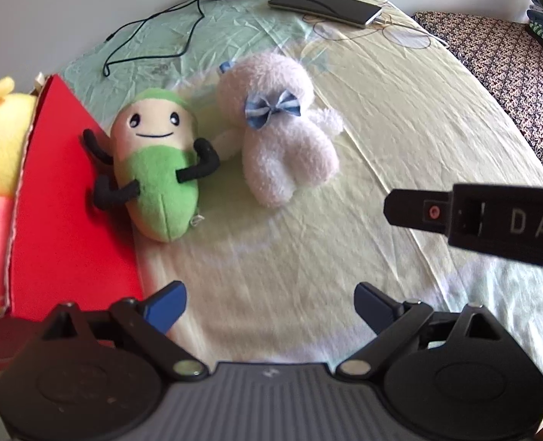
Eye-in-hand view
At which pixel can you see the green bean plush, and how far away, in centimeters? column 155, row 170, 18.8 centimetres
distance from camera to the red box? From where the picture was taken, the red box is about 15.3 centimetres away.
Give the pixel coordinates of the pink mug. I can't spot any pink mug.
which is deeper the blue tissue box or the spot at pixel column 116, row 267 The camera can't see the blue tissue box from here.
